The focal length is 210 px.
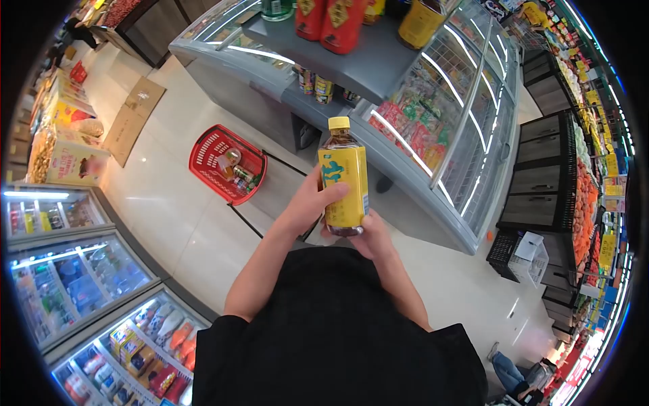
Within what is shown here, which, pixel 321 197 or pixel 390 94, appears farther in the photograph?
pixel 390 94

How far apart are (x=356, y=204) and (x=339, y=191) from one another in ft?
0.108

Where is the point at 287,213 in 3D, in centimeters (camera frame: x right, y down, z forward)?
(-5.4, 1.0, 30.8)

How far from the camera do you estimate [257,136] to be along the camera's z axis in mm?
1246

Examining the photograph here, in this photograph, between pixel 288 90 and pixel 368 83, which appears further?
pixel 288 90

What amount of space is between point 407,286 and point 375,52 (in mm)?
467

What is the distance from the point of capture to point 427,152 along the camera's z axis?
3.858ft

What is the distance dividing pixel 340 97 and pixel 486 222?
0.776 metres

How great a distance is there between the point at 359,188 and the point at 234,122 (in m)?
1.479

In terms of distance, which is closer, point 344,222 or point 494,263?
point 344,222

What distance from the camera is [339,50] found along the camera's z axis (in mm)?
296

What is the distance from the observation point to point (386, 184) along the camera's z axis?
1313 millimetres

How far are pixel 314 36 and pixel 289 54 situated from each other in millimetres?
81

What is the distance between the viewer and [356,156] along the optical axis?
26.9 cm

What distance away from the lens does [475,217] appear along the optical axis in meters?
0.751

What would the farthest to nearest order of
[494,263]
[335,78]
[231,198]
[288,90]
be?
[494,263]
[231,198]
[288,90]
[335,78]

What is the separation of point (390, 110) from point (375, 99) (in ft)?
2.838

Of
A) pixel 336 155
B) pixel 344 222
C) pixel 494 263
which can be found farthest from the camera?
pixel 494 263

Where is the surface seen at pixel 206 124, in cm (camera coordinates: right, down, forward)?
(-97.3, -68.5, 143.2)

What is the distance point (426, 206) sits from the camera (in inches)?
27.14

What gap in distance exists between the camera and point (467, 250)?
72.5 cm

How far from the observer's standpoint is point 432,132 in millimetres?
1248

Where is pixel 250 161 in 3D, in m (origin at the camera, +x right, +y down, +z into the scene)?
(-0.512, -0.315, 1.362)
